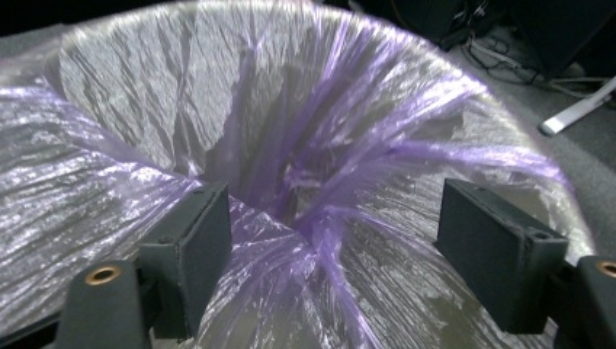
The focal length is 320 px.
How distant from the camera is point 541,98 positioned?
1504mm

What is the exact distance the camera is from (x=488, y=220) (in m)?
0.081

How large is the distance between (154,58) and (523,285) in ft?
0.571

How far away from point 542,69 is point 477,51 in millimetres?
319

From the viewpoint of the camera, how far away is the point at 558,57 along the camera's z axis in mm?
1352

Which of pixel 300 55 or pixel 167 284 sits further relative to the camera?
pixel 300 55

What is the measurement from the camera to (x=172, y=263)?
0.220 ft

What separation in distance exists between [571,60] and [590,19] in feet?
0.510

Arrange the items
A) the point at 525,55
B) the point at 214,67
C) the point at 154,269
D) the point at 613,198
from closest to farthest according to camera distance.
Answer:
the point at 154,269
the point at 214,67
the point at 613,198
the point at 525,55

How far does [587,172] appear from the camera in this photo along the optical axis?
128.1 cm

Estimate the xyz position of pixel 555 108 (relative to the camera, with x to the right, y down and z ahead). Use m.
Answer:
(1.170, -0.312, 1.475)

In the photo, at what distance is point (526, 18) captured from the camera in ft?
5.088

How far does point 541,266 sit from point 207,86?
163 millimetres

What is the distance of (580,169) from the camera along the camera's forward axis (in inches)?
50.52

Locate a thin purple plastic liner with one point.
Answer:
(304, 146)

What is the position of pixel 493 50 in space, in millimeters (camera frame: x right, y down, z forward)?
(982, -657, 1656)

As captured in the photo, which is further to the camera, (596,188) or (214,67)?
(596,188)

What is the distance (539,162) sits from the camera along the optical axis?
9.6 centimetres
